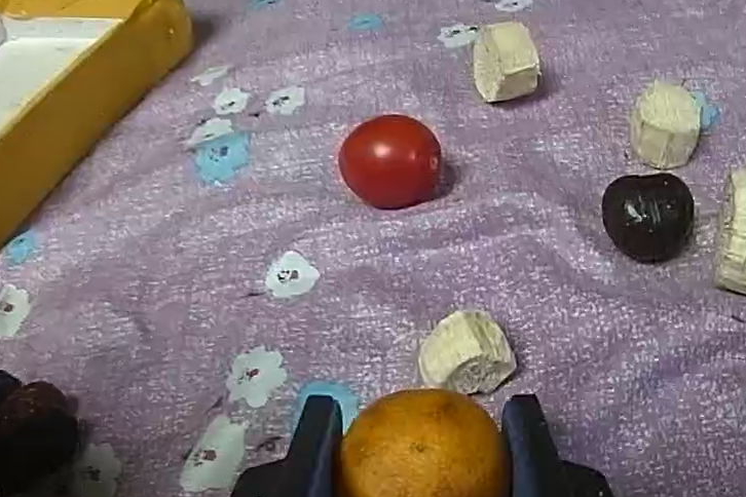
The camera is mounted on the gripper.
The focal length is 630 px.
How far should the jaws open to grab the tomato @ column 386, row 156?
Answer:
31 mm
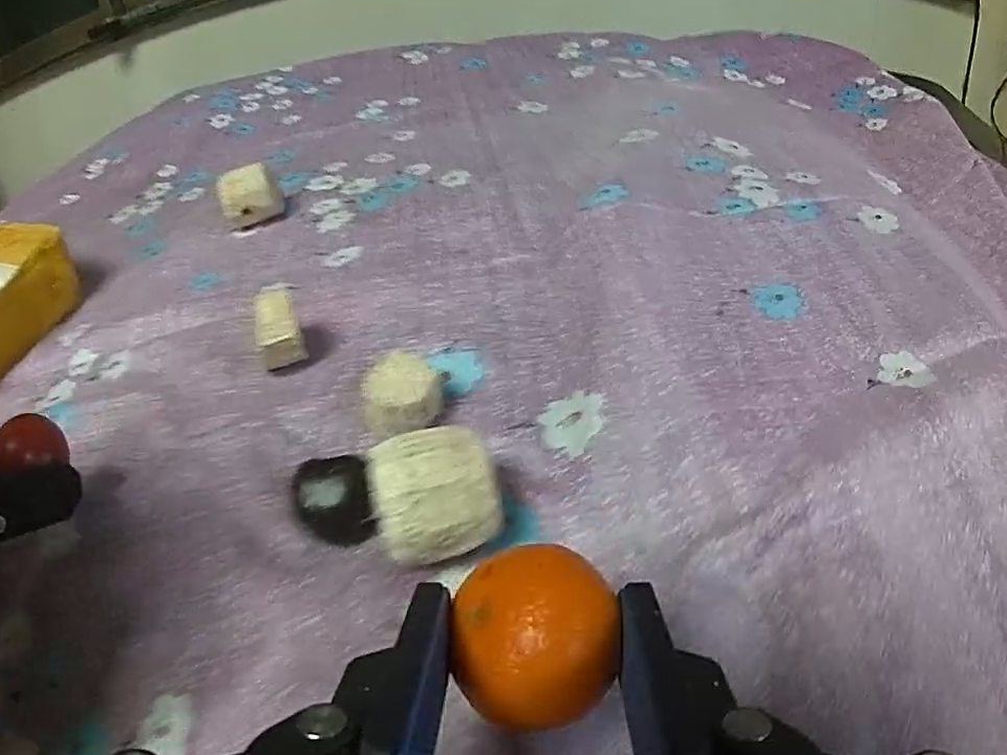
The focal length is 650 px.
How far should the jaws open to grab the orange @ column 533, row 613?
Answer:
28 mm
